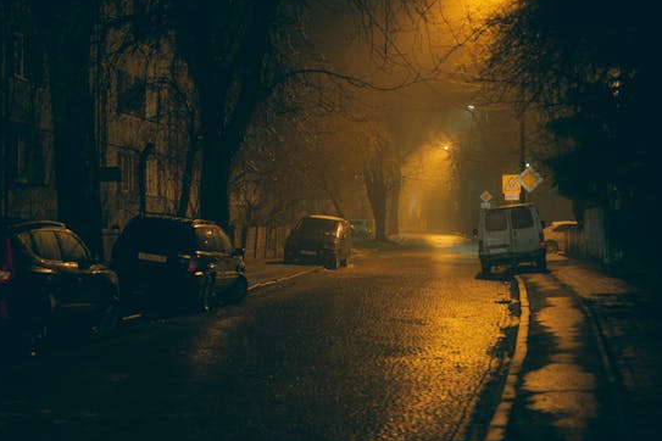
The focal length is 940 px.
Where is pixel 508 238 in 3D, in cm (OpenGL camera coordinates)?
(519, -52, -2758)

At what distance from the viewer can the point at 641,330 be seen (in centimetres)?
1276

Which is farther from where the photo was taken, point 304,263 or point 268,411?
point 304,263

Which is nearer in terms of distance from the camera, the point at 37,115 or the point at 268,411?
the point at 268,411

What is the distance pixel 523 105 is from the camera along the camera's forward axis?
2184 cm

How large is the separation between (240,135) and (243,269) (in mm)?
6003

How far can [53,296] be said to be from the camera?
37.3 ft

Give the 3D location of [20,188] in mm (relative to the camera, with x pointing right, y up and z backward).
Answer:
(-9683, 1008, -28823)

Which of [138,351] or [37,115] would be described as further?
[37,115]

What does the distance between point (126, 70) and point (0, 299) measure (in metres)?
28.1

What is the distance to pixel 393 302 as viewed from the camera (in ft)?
61.1

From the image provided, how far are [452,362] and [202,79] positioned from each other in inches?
573

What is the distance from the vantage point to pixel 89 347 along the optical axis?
11.9m

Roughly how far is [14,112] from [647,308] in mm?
20032

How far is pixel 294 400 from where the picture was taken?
27.8 ft

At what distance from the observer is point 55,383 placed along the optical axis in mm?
9154

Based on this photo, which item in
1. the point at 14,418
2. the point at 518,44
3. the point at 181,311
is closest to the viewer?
the point at 14,418

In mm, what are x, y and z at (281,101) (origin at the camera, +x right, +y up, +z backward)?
(-1621, 3846, -30304)

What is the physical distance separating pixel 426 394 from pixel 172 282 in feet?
26.9

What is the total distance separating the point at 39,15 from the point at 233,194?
26075 mm

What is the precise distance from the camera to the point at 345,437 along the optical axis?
699 centimetres

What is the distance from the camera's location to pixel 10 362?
1056 centimetres

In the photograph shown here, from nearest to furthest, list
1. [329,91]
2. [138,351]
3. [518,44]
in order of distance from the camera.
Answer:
1. [138,351]
2. [518,44]
3. [329,91]
